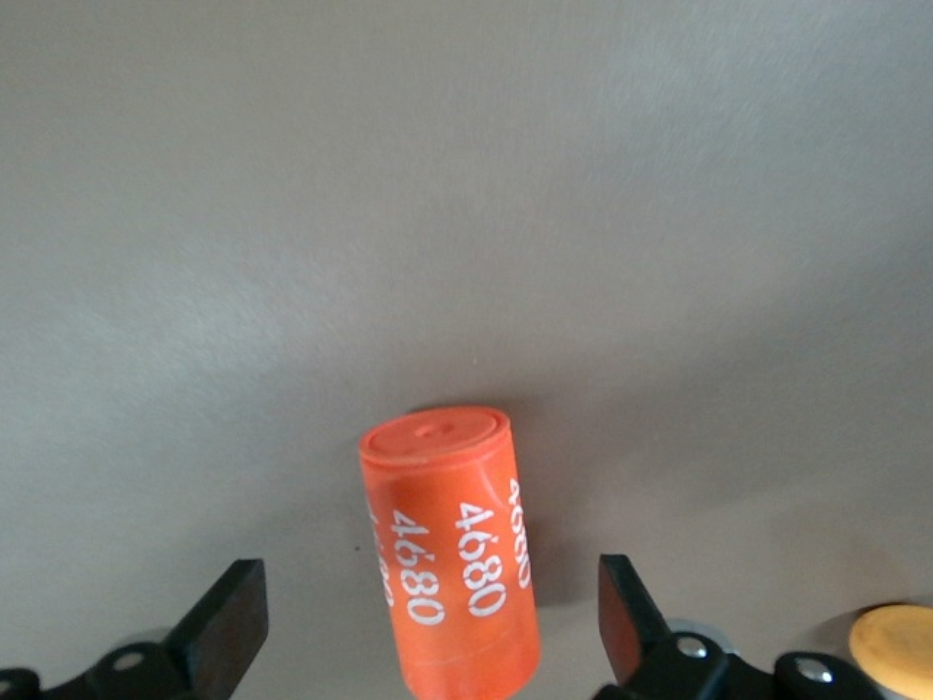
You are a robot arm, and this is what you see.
- In standard pixel coordinates, does the orange-yellow button at 892,638 have a smaller x-coordinate than the orange cylinder at 439,465?
[A] no
[B] yes
- [A] no
- If you slide a sheet of paper up over the printed photo from its bottom edge, which of the orange-yellow button at 892,638 or the orange cylinder at 439,465 gets hidden first?
[A] the orange cylinder
[B] the orange-yellow button
- [B] the orange-yellow button
- Would turning the camera right swing it toward or away from the orange-yellow button at 892,638?
[A] away from
[B] toward
- [B] toward
- If y coordinates were measured upward from the bottom edge of the photo, which of the orange cylinder at 439,465 or the orange-yellow button at 892,638 would have the larger y?
[A] the orange-yellow button
[B] the orange cylinder
- [B] the orange cylinder
